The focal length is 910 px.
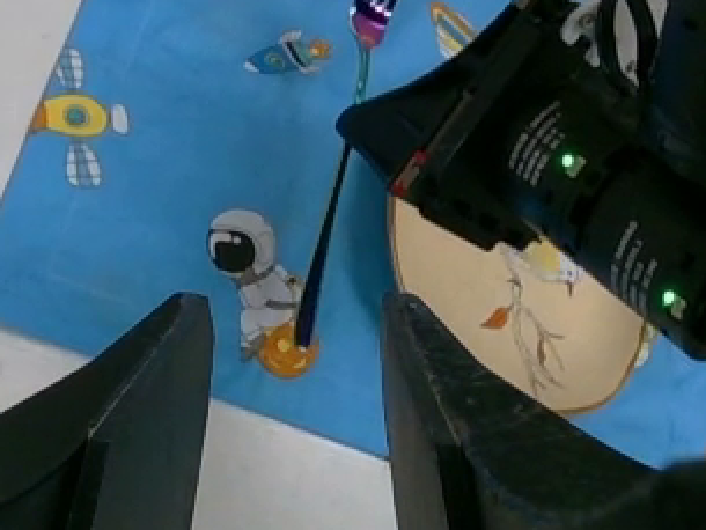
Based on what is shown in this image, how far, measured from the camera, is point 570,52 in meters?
0.333

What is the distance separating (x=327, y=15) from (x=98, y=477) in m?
0.449

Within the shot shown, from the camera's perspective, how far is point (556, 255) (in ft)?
1.794

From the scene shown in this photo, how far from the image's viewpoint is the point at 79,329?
38.2 centimetres

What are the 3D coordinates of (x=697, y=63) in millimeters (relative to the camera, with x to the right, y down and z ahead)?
(94, -55, 245)

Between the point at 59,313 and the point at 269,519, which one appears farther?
the point at 269,519

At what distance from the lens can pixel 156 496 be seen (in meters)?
0.105

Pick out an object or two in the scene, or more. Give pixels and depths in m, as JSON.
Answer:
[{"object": "placemat", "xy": [158, 82], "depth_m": 0.430}, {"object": "fork", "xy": [369, 28], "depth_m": 0.514}]

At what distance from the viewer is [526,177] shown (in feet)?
1.064

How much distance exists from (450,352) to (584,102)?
0.231 metres

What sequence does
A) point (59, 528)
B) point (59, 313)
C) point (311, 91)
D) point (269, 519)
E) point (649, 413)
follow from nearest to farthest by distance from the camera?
point (59, 528) → point (59, 313) → point (269, 519) → point (311, 91) → point (649, 413)

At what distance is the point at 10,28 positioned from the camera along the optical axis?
0.395m

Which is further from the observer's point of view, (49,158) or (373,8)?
(373,8)

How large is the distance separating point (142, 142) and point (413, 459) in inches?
13.59

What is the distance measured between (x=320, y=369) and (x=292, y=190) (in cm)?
9.1

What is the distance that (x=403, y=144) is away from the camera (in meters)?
0.389

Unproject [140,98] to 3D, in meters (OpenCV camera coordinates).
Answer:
(-0.101, -0.079, 0.423)

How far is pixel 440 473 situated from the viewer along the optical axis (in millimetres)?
79
